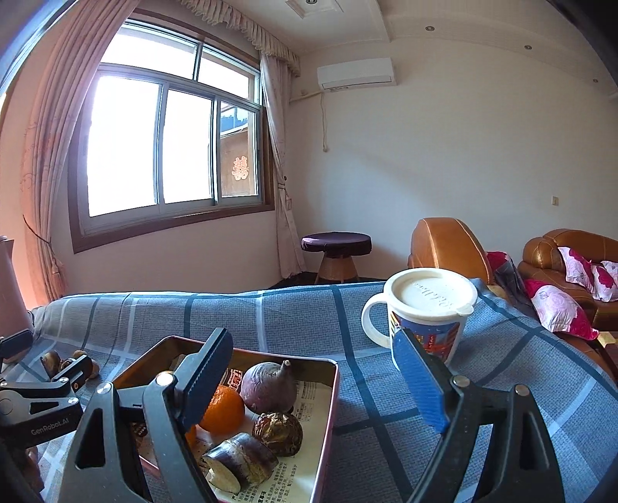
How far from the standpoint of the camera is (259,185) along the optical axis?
2.14 m

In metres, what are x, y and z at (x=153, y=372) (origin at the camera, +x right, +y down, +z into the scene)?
(-0.176, 0.118, 0.203)

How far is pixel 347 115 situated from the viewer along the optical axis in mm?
2062

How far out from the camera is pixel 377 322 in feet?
0.95

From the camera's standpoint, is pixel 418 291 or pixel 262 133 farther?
pixel 262 133

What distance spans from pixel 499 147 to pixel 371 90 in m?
1.42

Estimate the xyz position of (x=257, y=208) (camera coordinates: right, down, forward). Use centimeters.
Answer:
(-48.5, -52.1, 205.1)

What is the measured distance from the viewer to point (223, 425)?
0.497 ft

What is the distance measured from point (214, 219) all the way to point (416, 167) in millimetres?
1856

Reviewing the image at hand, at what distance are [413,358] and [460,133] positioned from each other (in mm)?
2504

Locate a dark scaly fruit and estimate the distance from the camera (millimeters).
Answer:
(278,428), 144 millimeters

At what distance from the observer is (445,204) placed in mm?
1971

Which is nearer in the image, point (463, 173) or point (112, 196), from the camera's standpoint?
point (112, 196)

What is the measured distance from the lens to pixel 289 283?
2.41 meters

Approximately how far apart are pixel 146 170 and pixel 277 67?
1.71 meters

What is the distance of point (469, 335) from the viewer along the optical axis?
23.8 cm

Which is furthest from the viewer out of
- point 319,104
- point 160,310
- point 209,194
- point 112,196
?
point 319,104

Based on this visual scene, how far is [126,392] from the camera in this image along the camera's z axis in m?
0.06
